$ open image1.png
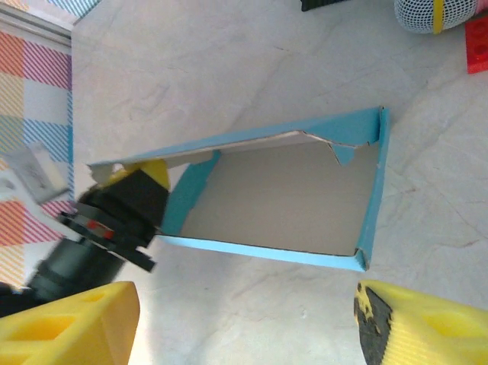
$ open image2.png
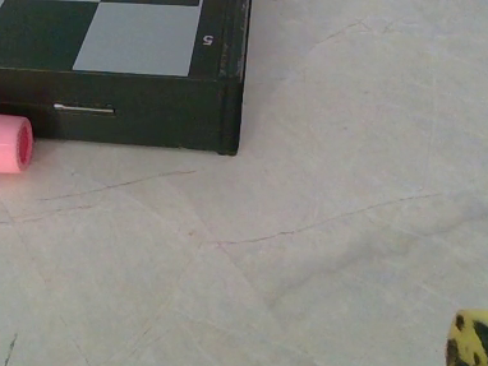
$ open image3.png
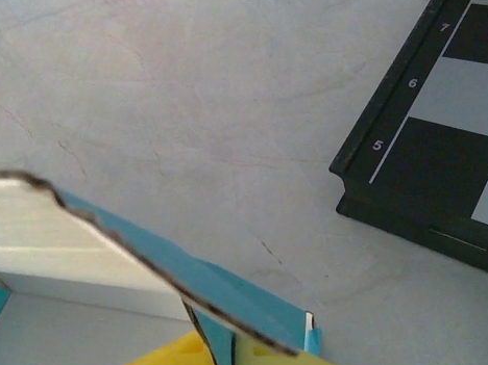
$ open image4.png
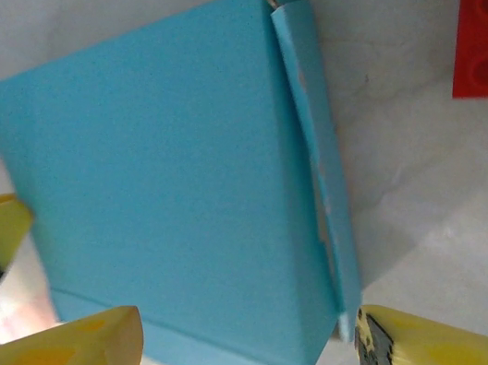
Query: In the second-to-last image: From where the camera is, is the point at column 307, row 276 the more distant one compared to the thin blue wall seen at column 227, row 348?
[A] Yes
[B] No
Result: [A] Yes
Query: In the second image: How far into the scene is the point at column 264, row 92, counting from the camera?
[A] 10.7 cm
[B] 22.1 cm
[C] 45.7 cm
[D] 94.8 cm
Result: [B] 22.1 cm
